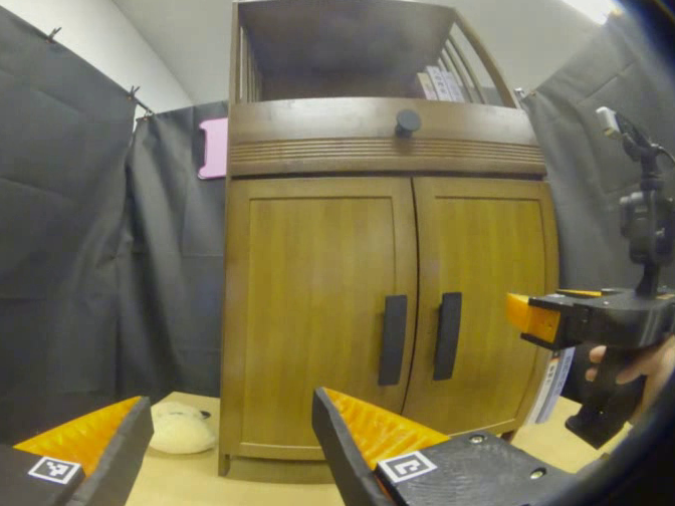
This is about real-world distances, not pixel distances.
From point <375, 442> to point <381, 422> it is 13mm.
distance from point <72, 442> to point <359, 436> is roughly 92mm
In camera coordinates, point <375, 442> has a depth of 88mm.
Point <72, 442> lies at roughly 58mm from the camera.
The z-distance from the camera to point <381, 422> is 101mm.
